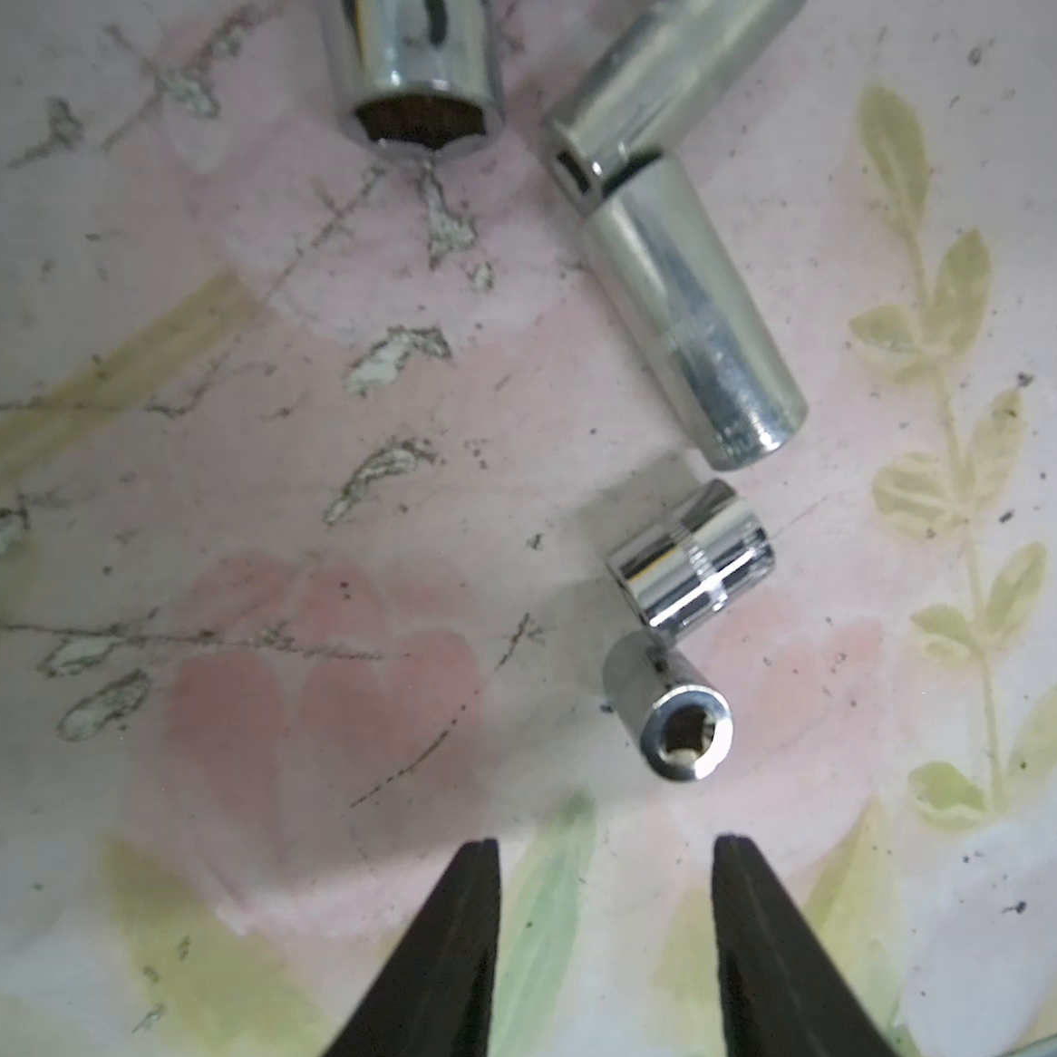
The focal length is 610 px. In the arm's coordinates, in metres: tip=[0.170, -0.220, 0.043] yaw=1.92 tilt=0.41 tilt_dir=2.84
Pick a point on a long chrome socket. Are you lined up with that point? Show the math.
Long chrome socket: at (409, 51)
Where the gripper would land: (567, 771)
Offset right in the picture ≈ -0.024 m
Offset up in the picture ≈ 0.109 m
Picture right, in the arm's axes = (cos(yaw), sin(yaw)) = (cos(1.92), sin(1.92)) = (-0.342, 0.940)
Picture up, in the arm's axes = (-sin(yaw), cos(yaw)) = (-0.940, -0.342)
Move = offset right * picture right + offset up * picture up = -0.024 * (-0.342, 0.940) + 0.109 * (-0.940, -0.342) = (-0.094, -0.060) m
Target = tip + move = (0.170, -0.220) + (-0.094, -0.060) = (0.076, -0.280) m
Distance to move = sqrt((-0.094)^2 + (-0.060)^2) = 0.112 m
Lined up (within 0.02 m)? 0.112 >= 0.02, so no
